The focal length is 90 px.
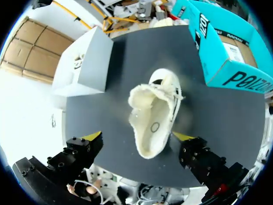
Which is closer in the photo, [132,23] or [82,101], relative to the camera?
[82,101]

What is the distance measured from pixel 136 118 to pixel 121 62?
26.5 centimetres

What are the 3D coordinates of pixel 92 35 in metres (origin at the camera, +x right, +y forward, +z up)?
(-0.179, 0.272, 0.271)

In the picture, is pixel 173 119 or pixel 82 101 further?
pixel 82 101

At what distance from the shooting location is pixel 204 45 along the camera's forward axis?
0.574ft

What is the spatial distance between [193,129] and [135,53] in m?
0.351

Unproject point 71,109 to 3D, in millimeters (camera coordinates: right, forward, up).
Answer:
(-411, 477, -45)

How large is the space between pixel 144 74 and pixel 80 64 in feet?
1.197

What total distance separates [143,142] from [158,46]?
0.349 metres

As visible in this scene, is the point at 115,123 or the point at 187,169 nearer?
the point at 187,169

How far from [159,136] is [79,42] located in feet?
1.956

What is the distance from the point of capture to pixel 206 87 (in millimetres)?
227

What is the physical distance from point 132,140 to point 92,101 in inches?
9.98

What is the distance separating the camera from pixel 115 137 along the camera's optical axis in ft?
1.069

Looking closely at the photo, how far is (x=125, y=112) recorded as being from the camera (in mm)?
325

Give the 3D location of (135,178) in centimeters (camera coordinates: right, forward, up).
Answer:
(-0.3, 26.8, -29.7)

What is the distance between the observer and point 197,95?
23.7cm

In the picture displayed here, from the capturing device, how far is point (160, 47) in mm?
305

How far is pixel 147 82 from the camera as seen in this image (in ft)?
1.007

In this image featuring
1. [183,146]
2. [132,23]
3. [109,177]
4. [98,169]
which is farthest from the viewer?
[132,23]

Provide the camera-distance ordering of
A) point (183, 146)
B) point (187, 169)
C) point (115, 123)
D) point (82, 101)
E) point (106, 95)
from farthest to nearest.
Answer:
point (82, 101)
point (106, 95)
point (115, 123)
point (187, 169)
point (183, 146)

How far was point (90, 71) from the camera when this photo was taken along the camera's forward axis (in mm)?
295

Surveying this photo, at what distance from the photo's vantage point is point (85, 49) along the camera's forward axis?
16.90 inches
